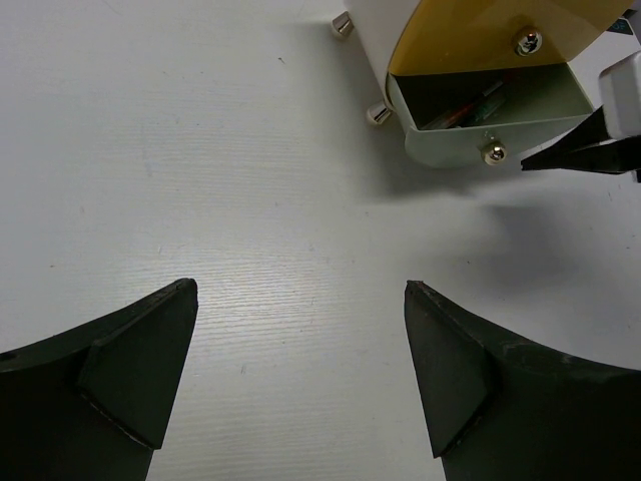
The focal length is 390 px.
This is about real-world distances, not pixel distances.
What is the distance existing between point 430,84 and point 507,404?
1.187 ft

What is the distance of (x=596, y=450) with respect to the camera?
52 mm

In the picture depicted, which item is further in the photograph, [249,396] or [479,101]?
[479,101]

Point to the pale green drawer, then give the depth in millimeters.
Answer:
[480, 135], 352 millimeters

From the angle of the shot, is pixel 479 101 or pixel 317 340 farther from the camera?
pixel 479 101

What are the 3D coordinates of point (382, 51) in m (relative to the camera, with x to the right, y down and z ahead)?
(0.060, -0.167, 0.338)

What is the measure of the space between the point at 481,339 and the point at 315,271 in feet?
0.90

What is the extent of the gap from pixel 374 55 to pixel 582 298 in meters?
0.33

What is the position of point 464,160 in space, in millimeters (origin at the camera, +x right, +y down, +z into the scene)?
(156, -86, 403)

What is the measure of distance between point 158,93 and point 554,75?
0.40 meters

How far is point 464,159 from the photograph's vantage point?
1.306 feet

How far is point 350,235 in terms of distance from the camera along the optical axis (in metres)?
0.38

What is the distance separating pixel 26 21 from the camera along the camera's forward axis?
38.0 cm

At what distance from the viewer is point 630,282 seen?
0.44m

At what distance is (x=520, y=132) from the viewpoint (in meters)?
0.37

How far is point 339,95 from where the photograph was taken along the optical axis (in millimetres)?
437

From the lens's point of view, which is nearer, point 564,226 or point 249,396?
point 249,396

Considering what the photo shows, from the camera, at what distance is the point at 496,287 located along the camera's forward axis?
39.6 centimetres
